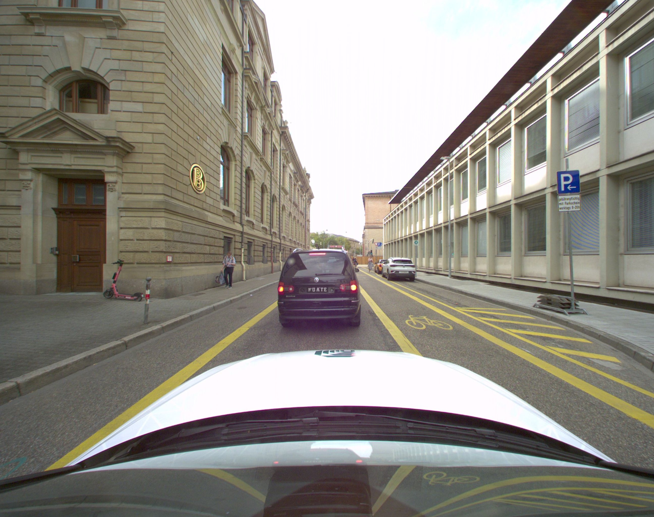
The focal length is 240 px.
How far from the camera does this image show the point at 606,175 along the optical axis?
7.62 metres

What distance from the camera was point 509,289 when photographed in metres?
11.0

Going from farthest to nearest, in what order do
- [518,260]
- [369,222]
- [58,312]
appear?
[369,222]
[518,260]
[58,312]

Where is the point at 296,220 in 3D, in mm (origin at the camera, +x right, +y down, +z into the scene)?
(-5345, -5447, 36805)

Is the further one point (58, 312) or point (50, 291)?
point (50, 291)

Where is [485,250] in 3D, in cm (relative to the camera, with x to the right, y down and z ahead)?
(910, -41, 1446)

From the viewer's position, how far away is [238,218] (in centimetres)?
1485

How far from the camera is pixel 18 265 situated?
796 cm

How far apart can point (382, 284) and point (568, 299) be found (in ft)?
25.1

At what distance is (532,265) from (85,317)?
611 inches

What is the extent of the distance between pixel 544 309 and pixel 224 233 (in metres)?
13.5

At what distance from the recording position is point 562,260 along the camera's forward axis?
9431mm

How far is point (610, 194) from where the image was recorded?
7605 mm

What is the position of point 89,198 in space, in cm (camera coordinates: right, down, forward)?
(-852, -205, 862)

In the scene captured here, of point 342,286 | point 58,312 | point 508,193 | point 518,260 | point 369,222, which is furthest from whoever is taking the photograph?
point 369,222

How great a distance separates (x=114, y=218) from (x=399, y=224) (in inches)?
1251

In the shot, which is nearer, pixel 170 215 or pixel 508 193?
pixel 170 215

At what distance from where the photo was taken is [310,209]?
5438 cm

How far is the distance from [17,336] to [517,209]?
16.3 m

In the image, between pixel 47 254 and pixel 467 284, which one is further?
pixel 467 284

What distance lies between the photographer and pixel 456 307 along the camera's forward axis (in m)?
7.83

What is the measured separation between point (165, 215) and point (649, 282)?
1474 centimetres

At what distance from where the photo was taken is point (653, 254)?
21.9 ft
